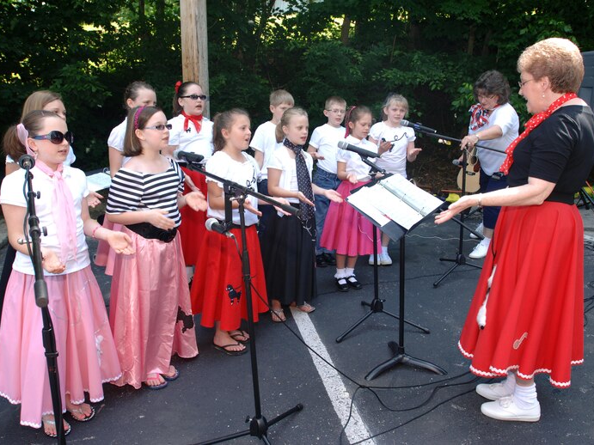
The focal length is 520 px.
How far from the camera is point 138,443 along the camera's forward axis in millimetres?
2870

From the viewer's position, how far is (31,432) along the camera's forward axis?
117 inches

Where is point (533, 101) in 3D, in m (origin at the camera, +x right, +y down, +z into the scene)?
(1.27, -0.65, 2.82)

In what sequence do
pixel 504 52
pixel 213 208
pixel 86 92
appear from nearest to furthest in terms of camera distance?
1. pixel 213 208
2. pixel 86 92
3. pixel 504 52

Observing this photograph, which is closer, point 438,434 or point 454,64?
point 438,434

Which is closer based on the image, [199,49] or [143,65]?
[199,49]

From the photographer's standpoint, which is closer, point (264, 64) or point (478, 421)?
point (478, 421)

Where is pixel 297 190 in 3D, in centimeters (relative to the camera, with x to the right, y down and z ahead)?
(0, -26, 425)

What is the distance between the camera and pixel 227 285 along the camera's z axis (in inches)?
146

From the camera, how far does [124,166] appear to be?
323cm

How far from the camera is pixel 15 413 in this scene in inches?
123

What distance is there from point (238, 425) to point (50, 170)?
5.86 ft

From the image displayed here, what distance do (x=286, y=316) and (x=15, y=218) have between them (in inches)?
96.2

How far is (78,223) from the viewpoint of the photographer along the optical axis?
294 cm

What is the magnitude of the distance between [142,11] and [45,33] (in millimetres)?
1667

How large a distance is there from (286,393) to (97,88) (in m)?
6.38

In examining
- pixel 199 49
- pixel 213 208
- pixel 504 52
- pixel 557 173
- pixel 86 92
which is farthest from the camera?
pixel 504 52

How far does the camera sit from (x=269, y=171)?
13.6 ft

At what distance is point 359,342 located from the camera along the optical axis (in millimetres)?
4052

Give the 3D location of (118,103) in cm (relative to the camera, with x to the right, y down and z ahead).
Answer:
(-332, -221, 960)

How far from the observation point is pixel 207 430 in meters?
2.98

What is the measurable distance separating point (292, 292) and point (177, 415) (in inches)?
60.0

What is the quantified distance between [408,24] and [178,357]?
27.8 ft
